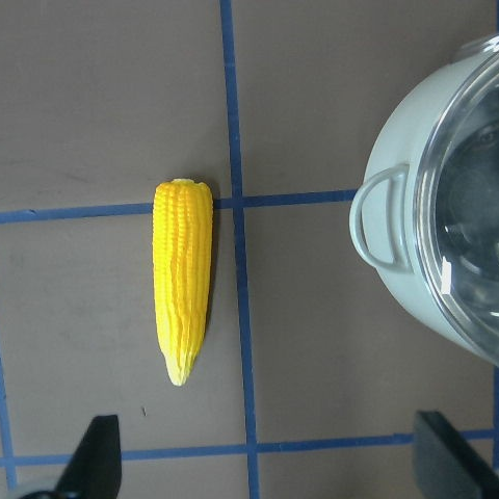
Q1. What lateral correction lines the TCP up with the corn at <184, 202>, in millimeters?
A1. left 46 mm

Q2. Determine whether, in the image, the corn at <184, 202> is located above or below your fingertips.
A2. above

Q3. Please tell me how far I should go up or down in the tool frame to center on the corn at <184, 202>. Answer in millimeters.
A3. up 73 mm

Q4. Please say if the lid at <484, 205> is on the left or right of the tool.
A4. right

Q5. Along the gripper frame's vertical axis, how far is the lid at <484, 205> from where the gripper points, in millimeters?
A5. up 70 mm

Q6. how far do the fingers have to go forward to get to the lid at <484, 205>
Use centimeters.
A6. 24.7 cm

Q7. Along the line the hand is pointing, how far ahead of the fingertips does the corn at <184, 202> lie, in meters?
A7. 0.241 m

